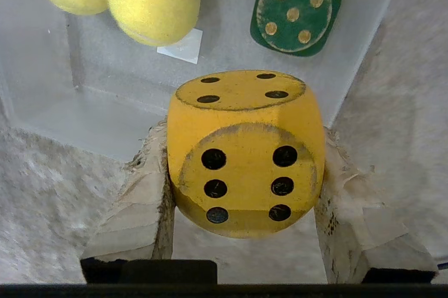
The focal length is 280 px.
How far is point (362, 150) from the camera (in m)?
0.263
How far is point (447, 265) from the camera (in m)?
0.296
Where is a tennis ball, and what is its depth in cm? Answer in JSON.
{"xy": [154, 13], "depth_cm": 19.6}
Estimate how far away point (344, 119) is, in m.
0.253
